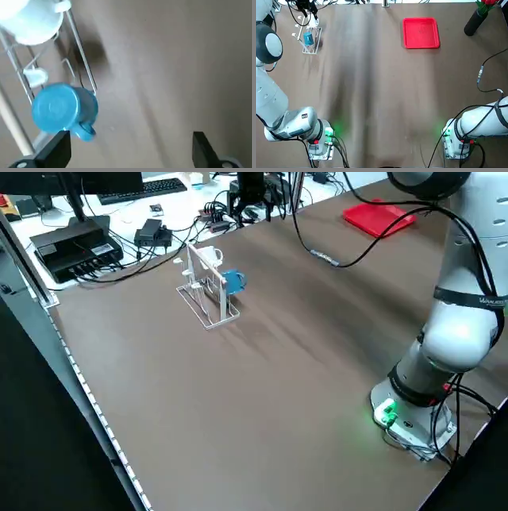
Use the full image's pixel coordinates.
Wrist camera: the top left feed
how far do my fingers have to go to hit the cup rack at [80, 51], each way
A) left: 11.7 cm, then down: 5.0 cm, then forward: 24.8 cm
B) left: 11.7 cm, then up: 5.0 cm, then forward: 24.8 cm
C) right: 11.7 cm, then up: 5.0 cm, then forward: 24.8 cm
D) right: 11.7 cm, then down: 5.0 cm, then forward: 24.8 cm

B

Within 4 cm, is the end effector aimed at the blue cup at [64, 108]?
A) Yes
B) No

B

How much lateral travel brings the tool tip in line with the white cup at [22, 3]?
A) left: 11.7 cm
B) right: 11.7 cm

A

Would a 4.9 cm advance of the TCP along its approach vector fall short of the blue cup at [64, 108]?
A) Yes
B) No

A

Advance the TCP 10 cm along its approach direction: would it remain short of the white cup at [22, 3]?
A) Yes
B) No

B

